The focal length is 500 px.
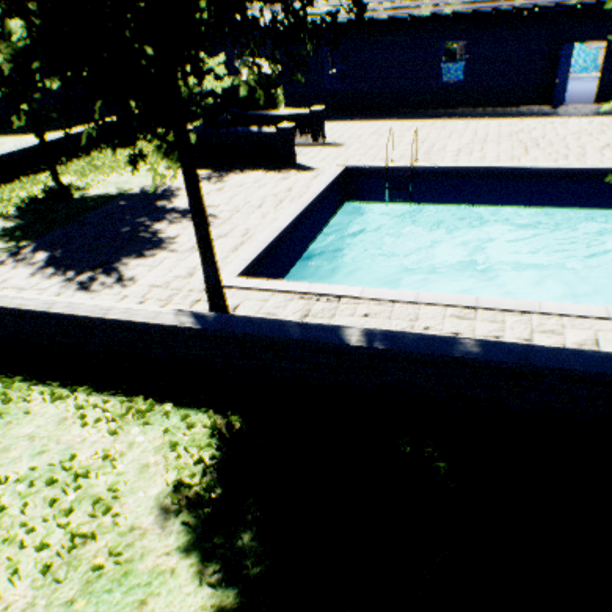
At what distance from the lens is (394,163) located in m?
14.3

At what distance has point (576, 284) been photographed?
11788mm

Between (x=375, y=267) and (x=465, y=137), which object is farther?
(x=465, y=137)

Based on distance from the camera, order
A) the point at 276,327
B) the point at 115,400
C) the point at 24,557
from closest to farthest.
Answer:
the point at 24,557
the point at 276,327
the point at 115,400

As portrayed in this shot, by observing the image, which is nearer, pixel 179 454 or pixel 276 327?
pixel 179 454

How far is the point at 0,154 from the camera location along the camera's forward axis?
15908mm

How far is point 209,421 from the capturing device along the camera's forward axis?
536 cm

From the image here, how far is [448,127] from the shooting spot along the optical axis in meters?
18.6

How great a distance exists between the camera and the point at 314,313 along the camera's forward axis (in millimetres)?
7275

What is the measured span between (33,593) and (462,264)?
40.7 feet

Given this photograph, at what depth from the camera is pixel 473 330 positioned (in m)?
6.53

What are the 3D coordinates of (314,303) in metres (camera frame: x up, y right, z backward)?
(0.01, 0.14, -7.53)

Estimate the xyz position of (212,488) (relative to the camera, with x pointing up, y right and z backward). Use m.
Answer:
(-1.67, -0.84, -4.47)

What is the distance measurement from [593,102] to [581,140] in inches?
261

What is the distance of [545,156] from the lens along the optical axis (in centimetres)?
1410

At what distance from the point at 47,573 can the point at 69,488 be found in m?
0.89

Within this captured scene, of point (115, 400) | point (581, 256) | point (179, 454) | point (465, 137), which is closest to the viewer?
point (179, 454)

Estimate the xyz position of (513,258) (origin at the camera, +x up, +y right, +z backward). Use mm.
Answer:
(1259, 5667, -13652)

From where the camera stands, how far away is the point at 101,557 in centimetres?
396

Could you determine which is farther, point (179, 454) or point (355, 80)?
point (355, 80)

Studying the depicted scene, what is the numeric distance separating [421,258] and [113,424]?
36.2 feet

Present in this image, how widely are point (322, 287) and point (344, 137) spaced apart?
12106 millimetres

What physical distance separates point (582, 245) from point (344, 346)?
11247mm
